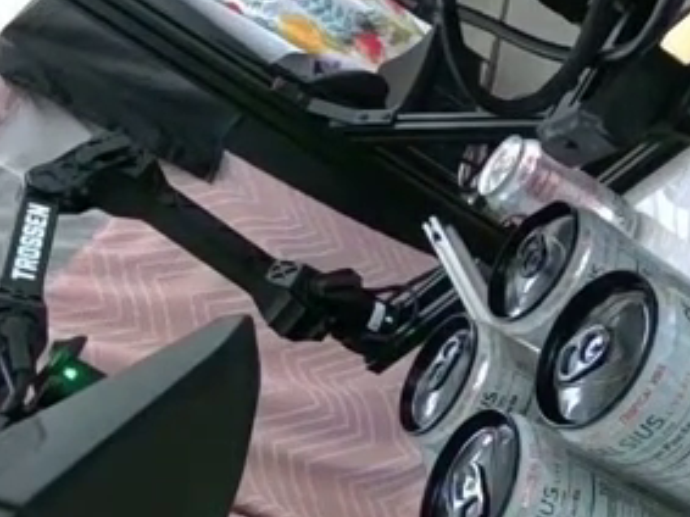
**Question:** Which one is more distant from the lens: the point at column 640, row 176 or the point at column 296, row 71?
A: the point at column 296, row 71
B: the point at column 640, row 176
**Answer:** A

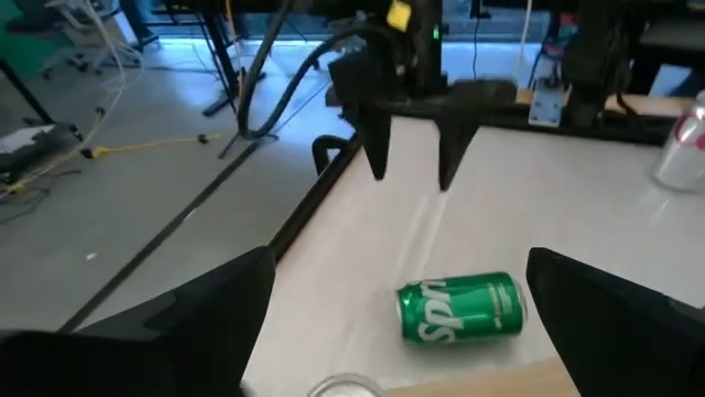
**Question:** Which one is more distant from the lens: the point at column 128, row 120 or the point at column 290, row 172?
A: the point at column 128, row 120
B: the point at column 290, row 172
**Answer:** A

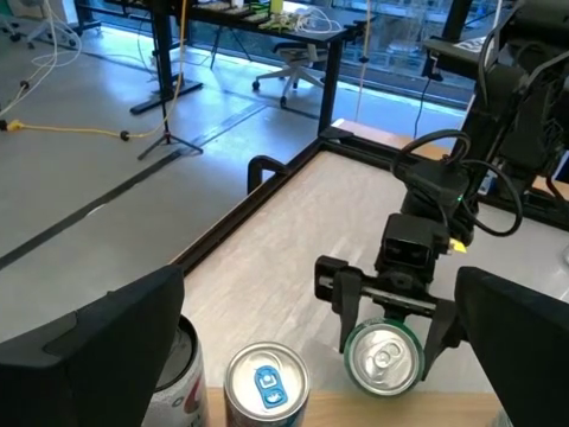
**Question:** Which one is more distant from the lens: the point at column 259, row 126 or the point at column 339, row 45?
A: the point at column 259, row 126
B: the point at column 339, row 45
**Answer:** A

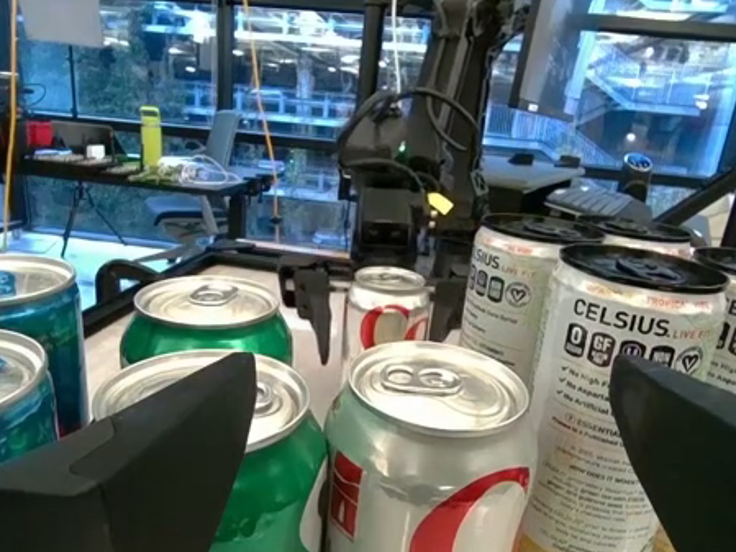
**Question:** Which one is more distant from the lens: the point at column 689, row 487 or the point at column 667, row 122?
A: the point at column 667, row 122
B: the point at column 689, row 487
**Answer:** A

